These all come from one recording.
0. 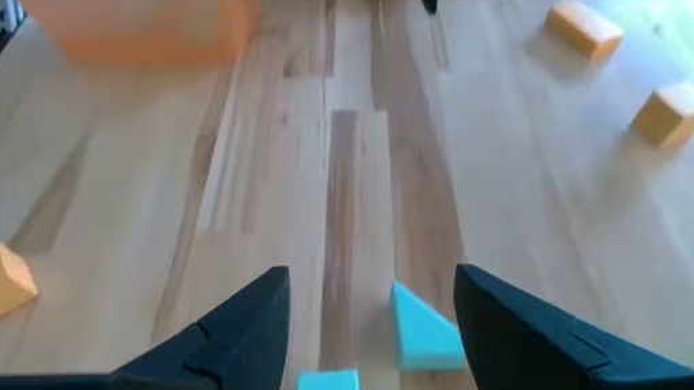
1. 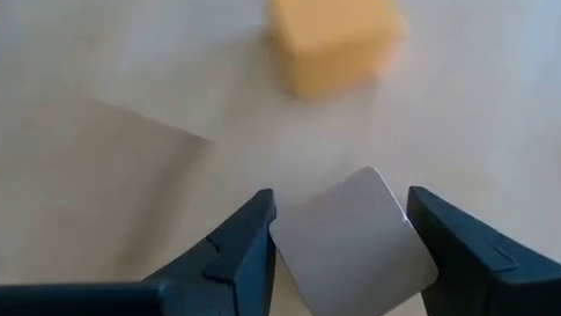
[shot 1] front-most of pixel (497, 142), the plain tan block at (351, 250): plain tan block at (351, 250)
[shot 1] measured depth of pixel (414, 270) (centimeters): 8
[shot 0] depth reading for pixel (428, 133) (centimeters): 34
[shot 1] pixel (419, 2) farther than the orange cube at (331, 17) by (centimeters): 3
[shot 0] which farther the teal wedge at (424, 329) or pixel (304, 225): pixel (304, 225)
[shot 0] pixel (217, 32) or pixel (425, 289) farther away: pixel (217, 32)
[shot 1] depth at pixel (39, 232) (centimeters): 12
